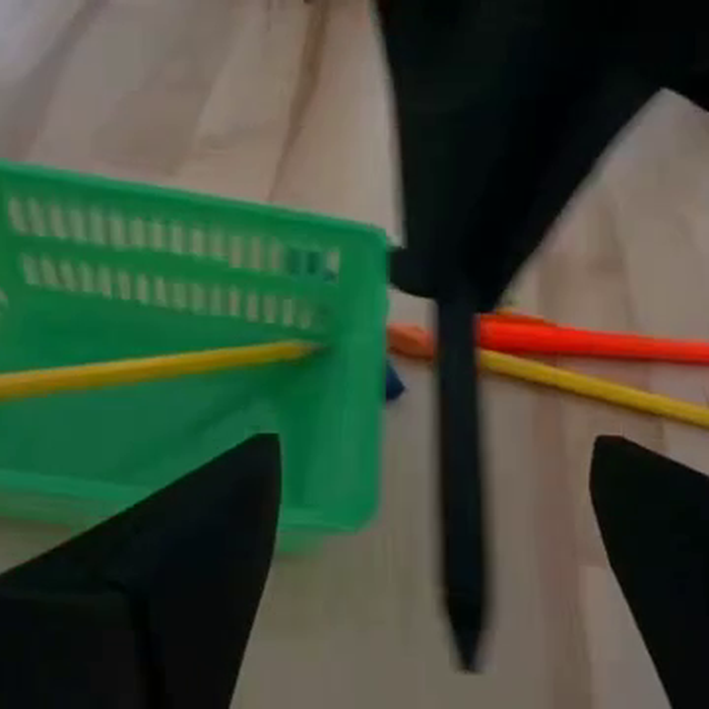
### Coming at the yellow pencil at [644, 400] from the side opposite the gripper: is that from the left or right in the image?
Right

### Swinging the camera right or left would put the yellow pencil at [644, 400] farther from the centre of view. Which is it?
Left

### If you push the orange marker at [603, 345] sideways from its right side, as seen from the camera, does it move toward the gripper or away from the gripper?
Toward the gripper

